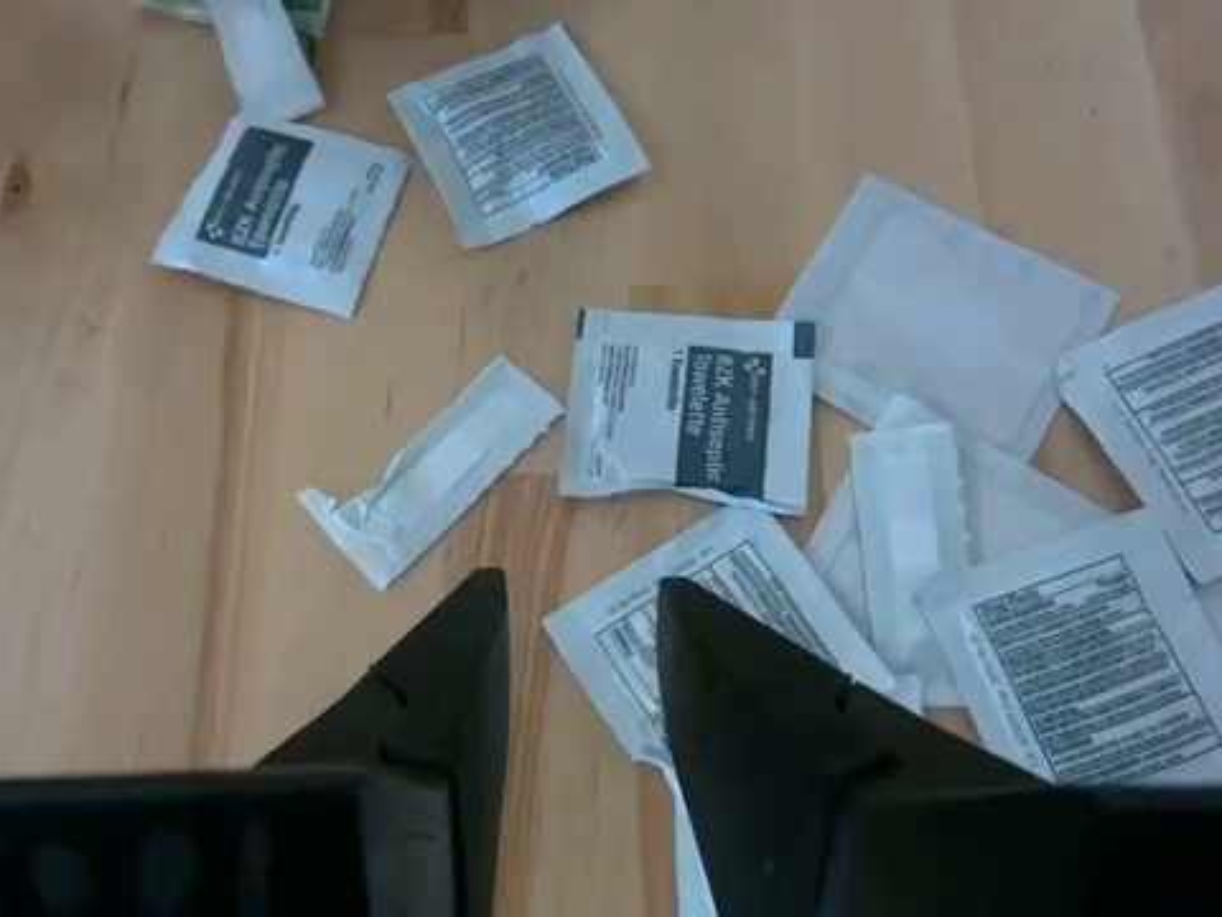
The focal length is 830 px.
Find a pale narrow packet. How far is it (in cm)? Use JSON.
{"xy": [388, 523], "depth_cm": 19.4}
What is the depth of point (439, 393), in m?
0.202
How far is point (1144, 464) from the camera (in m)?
0.180
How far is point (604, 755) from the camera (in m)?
0.176
